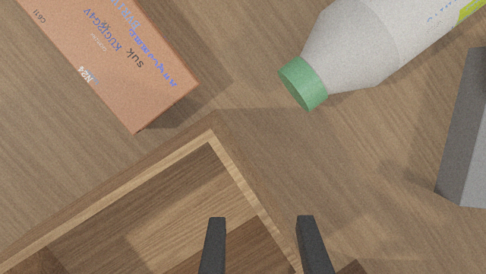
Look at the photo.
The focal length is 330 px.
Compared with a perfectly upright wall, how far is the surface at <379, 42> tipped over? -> 84 deg
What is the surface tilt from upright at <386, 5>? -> 68 deg
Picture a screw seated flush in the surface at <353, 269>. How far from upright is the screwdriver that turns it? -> 90 deg
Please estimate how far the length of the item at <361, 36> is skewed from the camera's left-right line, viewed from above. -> 37 deg
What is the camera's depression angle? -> 79 deg
